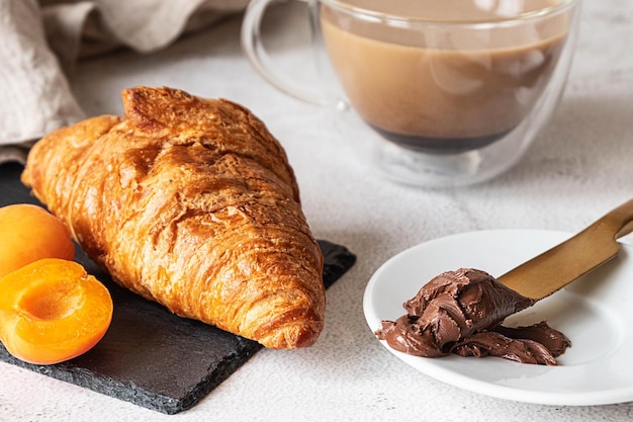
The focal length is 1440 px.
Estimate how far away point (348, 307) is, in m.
0.586
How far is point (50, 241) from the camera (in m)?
0.579
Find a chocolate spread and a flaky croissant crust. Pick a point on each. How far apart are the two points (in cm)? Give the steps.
Chocolate spread: at (469, 321), depth ≈ 51.1 cm
Flaky croissant crust: at (189, 212), depth ≈ 55.5 cm
Difference in the image plane ≈ 11.1 cm
Depth difference = 55.5 - 51.1 = 4.4 cm
Distance = √(difference in the image plane² + depth difference²) = √(11.1² + 4.4²) = 11.9 cm
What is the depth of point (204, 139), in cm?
58.6
